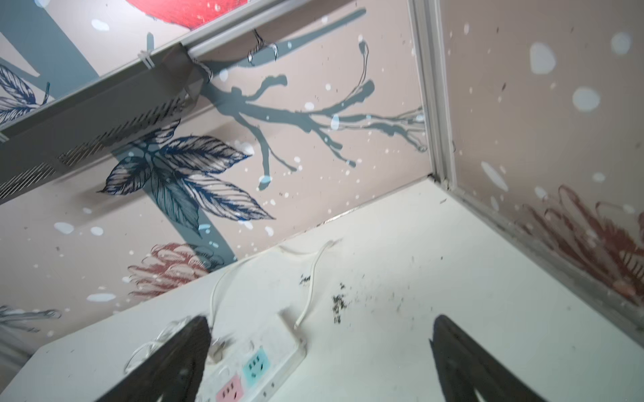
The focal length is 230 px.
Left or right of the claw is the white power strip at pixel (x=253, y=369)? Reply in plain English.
For alignment with the white power strip at pixel (x=253, y=369), the direction of travel is left.

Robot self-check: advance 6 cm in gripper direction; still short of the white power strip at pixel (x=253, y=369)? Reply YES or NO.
YES.

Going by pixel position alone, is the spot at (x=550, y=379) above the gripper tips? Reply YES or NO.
NO.

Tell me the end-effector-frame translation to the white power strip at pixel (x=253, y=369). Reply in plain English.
Measured from the fingertips in the gripper frame, the white power strip at pixel (x=253, y=369) lies 9.3 cm left, 25.9 cm down and 12.2 cm forward.

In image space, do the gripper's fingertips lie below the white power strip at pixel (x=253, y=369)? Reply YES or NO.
NO.

